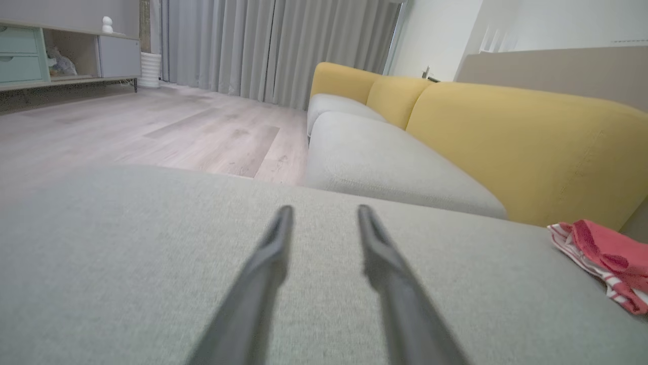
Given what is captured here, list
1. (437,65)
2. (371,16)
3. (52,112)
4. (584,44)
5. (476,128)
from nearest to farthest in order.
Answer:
(476,128), (584,44), (52,112), (437,65), (371,16)

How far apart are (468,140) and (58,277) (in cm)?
118.8

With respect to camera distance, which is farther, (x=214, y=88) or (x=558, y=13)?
(x=214, y=88)

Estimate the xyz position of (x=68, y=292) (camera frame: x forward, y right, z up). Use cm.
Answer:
(17.5, -19.1, -7.5)

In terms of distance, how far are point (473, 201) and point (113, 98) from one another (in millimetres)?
2713

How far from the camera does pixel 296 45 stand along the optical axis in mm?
3216

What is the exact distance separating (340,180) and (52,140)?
1489 mm

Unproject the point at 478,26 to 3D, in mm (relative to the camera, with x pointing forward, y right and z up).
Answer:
(1565, 1014, 1093)

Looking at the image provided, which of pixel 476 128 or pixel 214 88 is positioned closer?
pixel 476 128

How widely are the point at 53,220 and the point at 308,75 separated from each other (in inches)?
139.38

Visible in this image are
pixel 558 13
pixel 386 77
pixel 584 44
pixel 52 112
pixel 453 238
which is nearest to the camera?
pixel 453 238

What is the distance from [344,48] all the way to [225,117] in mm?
1994

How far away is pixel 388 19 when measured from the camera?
3154 mm

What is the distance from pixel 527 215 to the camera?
703 mm

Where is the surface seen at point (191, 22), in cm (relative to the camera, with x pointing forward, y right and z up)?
(302.7, -167.0, 214.8)

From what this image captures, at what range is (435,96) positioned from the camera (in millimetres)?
1359

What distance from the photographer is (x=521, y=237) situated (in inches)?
16.54

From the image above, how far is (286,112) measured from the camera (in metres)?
3.082

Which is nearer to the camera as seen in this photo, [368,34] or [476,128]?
[476,128]

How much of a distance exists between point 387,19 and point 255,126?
2.420 m

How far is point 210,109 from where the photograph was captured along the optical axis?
236.8 cm

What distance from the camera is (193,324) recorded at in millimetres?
174

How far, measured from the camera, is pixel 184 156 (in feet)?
4.326
